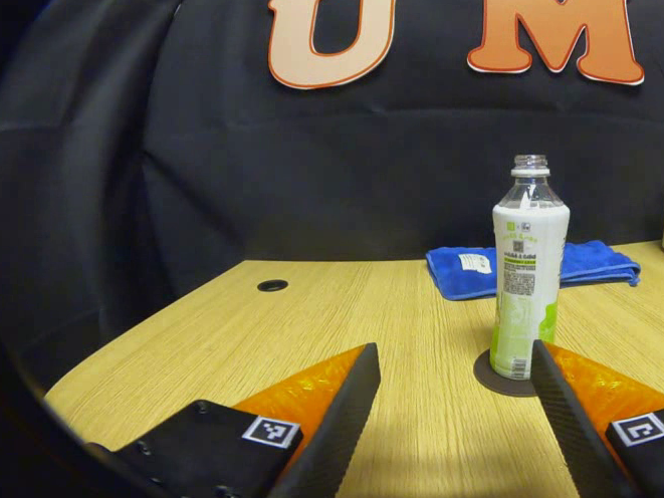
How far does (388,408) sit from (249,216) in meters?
0.492

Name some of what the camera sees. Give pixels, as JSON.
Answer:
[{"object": "water bottle", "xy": [528, 267]}]

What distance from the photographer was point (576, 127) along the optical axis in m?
0.365

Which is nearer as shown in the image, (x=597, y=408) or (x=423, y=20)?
(x=597, y=408)

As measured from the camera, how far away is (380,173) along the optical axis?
520 millimetres

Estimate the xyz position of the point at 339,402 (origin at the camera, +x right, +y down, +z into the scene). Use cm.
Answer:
(-0.3, 6.1, 10.3)

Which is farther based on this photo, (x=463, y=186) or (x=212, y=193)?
(x=212, y=193)

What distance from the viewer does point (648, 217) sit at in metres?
0.373

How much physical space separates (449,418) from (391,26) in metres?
0.598

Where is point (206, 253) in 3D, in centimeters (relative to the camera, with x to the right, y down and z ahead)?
(-28.6, 1.8, 68.5)

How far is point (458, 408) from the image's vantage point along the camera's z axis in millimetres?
194

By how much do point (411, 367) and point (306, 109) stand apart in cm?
47.3

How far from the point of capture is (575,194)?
408 mm

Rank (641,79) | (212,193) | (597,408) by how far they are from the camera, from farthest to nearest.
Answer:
1. (212,193)
2. (641,79)
3. (597,408)

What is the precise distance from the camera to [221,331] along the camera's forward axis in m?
0.382

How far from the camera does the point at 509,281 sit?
197 millimetres

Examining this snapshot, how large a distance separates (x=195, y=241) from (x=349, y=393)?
2.148 ft

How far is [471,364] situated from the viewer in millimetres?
242
